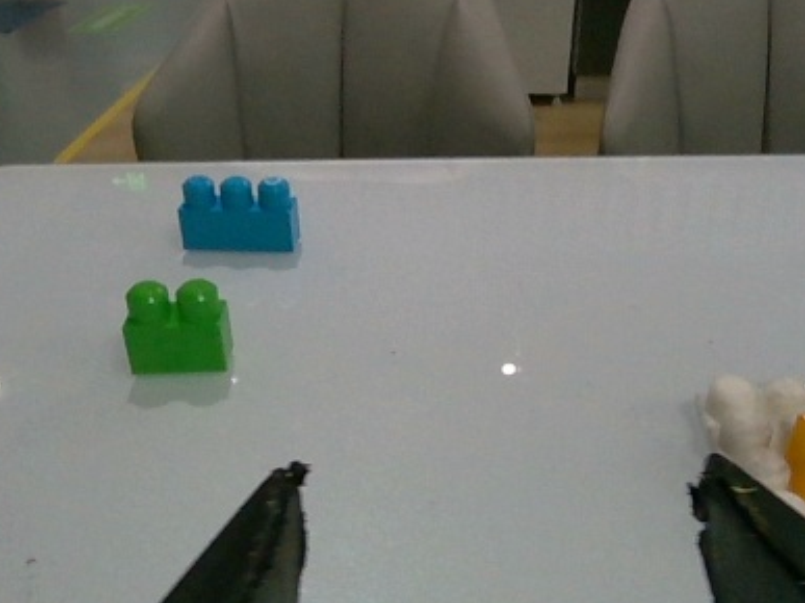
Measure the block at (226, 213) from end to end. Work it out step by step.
Real span ≈ 9.7 cm
Endpoints: (179, 213), (296, 213)
Span in the image = 296 - 179 = 117 px
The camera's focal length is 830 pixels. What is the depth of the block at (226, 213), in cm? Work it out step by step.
Depth = focal length * real span / span in the image = 830 * 9.7 / 117 = 68.8 cm
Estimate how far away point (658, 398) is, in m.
0.524
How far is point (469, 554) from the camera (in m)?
0.417
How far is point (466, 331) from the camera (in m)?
0.598
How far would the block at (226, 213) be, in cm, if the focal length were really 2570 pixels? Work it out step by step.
Depth = focal length * real span / span in the image = 2570 * 9.7 / 117 = 213.1 cm
